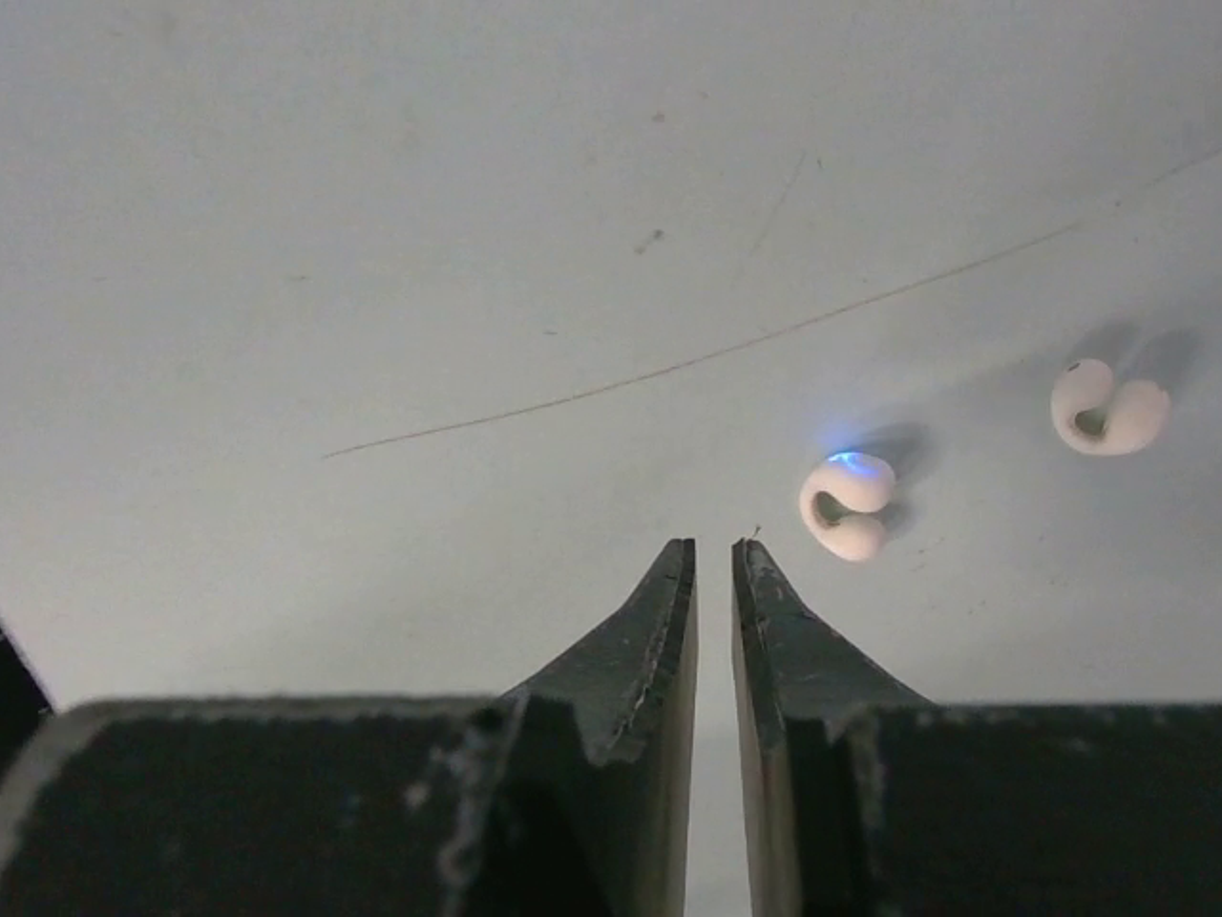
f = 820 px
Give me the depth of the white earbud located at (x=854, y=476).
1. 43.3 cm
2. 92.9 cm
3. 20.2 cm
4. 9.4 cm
3
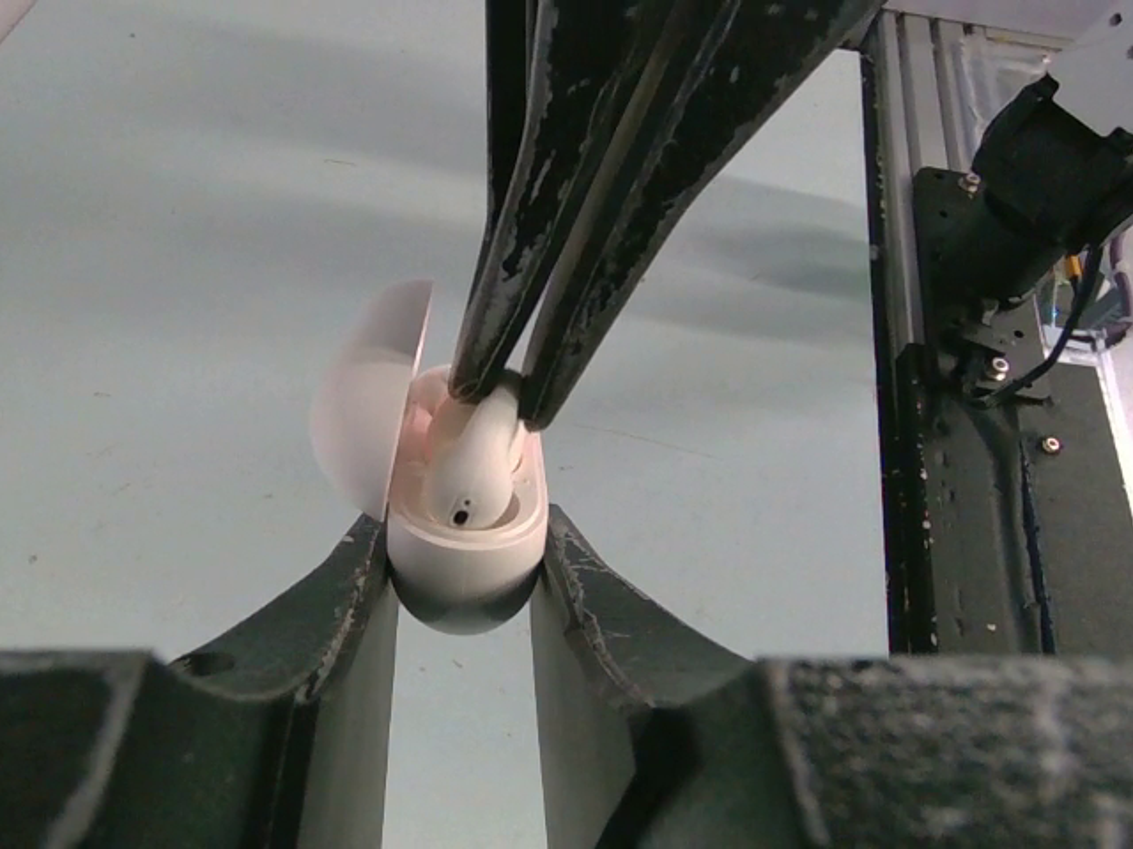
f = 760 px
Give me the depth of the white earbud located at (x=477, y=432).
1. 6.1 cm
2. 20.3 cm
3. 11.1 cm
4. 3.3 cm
3
